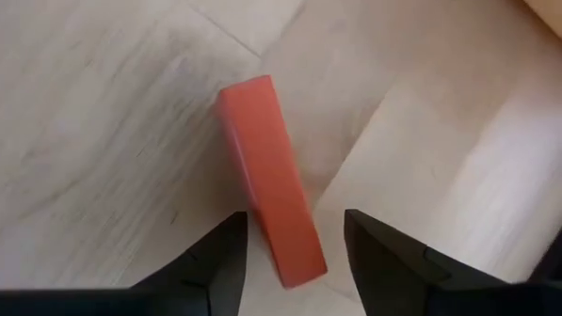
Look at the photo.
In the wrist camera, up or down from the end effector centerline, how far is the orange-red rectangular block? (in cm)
up by 2.3
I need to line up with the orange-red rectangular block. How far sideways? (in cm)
left by 0.8
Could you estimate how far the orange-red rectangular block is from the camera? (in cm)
8.7
